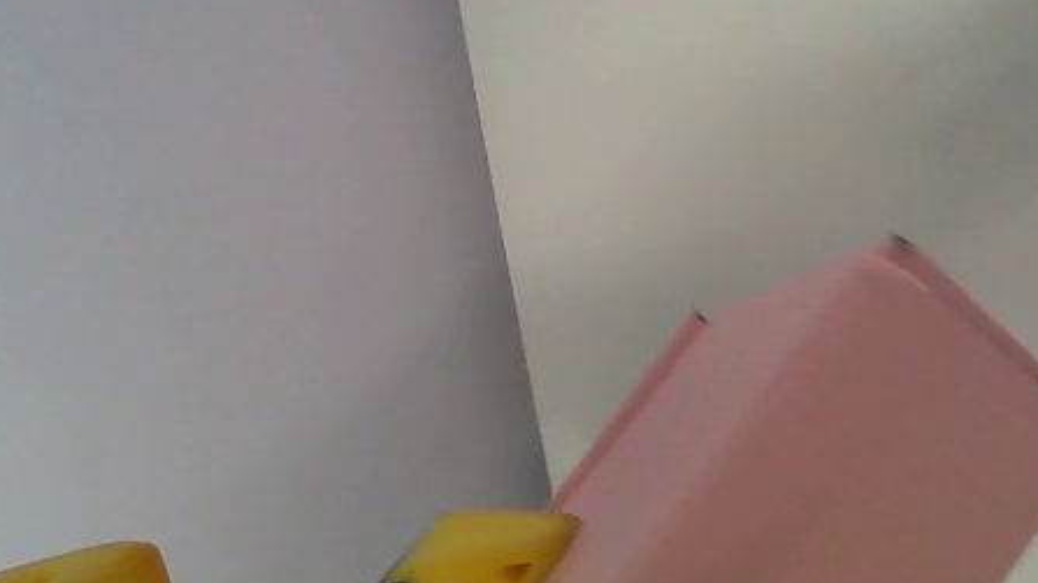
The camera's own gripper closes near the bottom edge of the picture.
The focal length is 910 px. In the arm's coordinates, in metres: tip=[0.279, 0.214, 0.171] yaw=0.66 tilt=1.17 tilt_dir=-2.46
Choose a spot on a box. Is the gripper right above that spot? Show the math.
Box: at (806, 537)
Going straight down, the gripper lands: right of the picture
Gap right in the picture ≈ -0.010 m
Gap up in the picture ≈ -0.014 m
Picture right, in the arm's axes = (cos(yaw), sin(yaw)) = (cos(0.66), sin(0.66)) = (0.790, 0.613)
Picture up, in the arm's axes = (-sin(yaw), cos(yaw)) = (-0.613, 0.790)
Move = gap right × picture right + gap up × picture up = -0.010 × (0.790, 0.613) + (-0.014) × (-0.613, 0.790) = (0.001, -0.017) m
Target = tip + move = (0.279, 0.214) + (0.001, -0.017) = (0.280, 0.197) m
Length of the move = √(0.001² + (-0.017)²) = 0.017 m
Lined up (within 0.02 m)? 0.017 < 0.02, so yes
